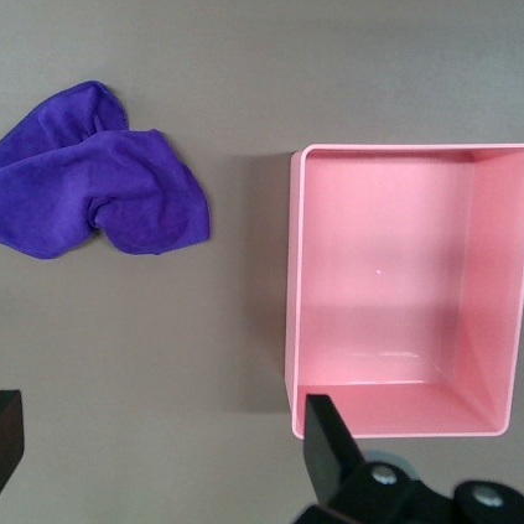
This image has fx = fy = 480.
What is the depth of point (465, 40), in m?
0.547
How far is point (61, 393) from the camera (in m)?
0.623
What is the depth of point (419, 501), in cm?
10.0
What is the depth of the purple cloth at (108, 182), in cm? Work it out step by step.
Physical size: about 21.9 cm
Opposite edges: (28, 254), (162, 136)
Size in the image = sqrt((162 - 28)^2 + (254 - 136)^2) = 179 px
Distance from the camera = focal length * physical size / size in the image = 480 * 21.9 / 179 = 58.7 cm
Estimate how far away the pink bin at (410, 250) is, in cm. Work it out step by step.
Physical size: about 33.0 cm
Opposite edges: (408, 435), (417, 145)
Size in the image = sqrt((417 - 408)^2 + (435 - 145)^2) = 290 px
Distance from the camera = focal length * physical size / size in the image = 480 * 33.0 / 290 = 54.6 cm
